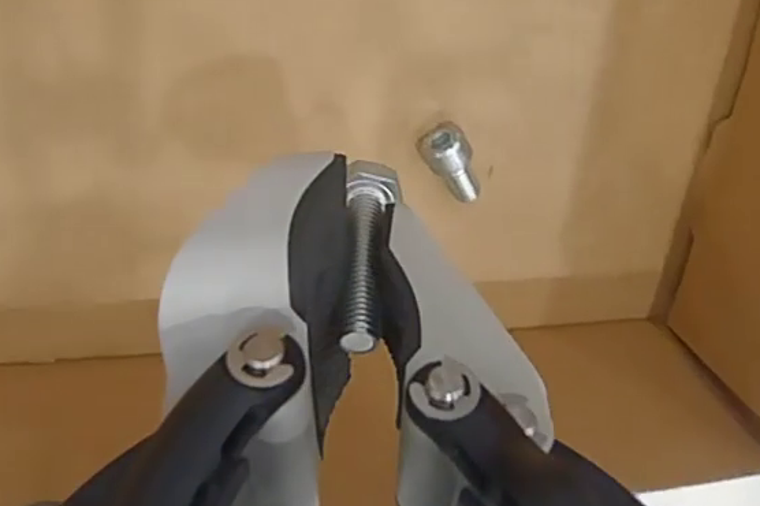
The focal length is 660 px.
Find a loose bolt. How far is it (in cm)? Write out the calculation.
Location: (447, 163)
Endpoints: (431, 126), (475, 200)
Apparent span = √((475 - 431)² + (200 - 126)²) = 86 px
Real span ≈ 2.4 cm
Distance from the camera = focal length · real span / apparent span = 660 · 2.4 / 86 = 18.4 cm
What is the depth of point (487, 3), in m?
0.169
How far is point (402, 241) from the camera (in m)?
0.122
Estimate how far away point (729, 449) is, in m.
0.179
